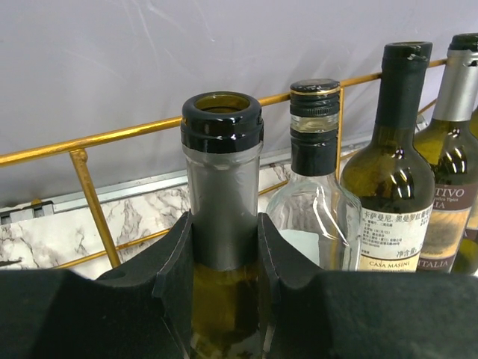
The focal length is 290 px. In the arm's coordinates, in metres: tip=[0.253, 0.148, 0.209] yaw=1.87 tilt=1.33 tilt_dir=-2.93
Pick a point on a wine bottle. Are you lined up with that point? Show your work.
Wine bottle: at (221, 123)
Spot straight below the gripper: (228, 220)
Gap right in the picture ≈ -0.022 m
Gap up in the picture ≈ 0.008 m
Picture right, in the arm's axes = (cos(yaw), sin(yaw)) = (cos(1.87), sin(1.87)) = (-0.295, 0.956)
Picture up, in the arm's axes = (-sin(yaw), cos(yaw)) = (-0.956, -0.295)
Move = gap right × picture right + gap up × picture up = -0.022 × (-0.295, 0.956) + 0.008 × (-0.956, -0.295) = (-0.001, -0.023) m
Goal = tip + move = (0.253, 0.148) + (-0.001, -0.023) = (0.252, 0.125) m
Length of the move = √((-0.001)² + (-0.023)²) = 0.023 m
Lined up (within 0.02 m)? 0.023 ≥ 0.02, so no
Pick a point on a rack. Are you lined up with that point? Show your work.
Rack: at (75, 147)
Spot straight below the gripper: (228, 220)
Gap right in the picture ≈ -0.073 m
Gap up in the picture ≈ 0.021 m
Picture right, in the arm's axes = (cos(yaw), sin(yaw)) = (cos(1.87), sin(1.87)) = (-0.295, 0.956)
Picture up, in the arm's axes = (-sin(yaw), cos(yaw)) = (-0.956, -0.295)
Move = gap right × picture right + gap up × picture up = -0.073 × (-0.295, 0.956) + 0.021 × (-0.956, -0.295) = (0.001, -0.076) m
Goal = tip + move = (0.253, 0.148) + (0.001, -0.076) = (0.254, 0.072) m
Length of the move = √(0.001² + (-0.076)²) = 0.076 m
Lined up (within 0.02 m)? 0.076 ≥ 0.02, so no
